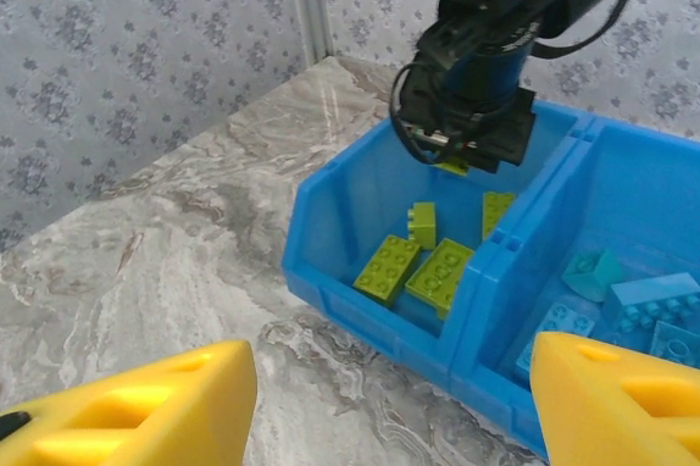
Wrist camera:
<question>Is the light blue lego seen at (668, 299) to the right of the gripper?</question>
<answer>yes</answer>
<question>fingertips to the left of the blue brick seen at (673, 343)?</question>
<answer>yes</answer>
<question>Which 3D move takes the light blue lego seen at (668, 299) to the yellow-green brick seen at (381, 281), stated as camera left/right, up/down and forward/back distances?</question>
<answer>21.1cm to the left, 0.5cm up and 4.2cm forward</answer>
